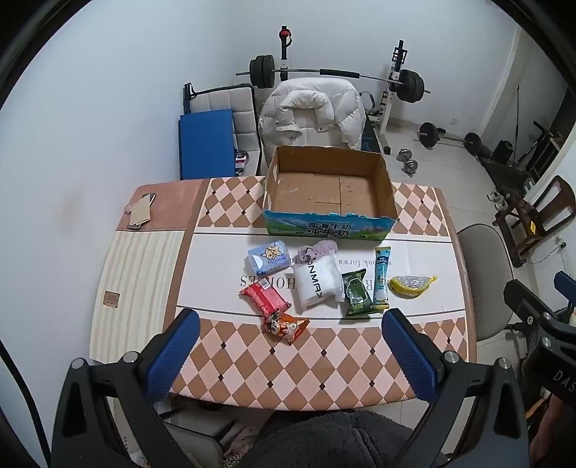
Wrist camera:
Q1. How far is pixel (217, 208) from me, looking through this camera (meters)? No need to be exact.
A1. 0.66

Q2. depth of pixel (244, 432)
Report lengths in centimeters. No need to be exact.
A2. 80

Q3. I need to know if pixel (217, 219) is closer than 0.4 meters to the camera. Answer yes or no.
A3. no

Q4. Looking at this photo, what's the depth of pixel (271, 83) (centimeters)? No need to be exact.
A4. 146

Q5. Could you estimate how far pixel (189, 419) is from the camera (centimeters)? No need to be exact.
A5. 81

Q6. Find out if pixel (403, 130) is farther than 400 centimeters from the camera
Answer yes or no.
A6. no

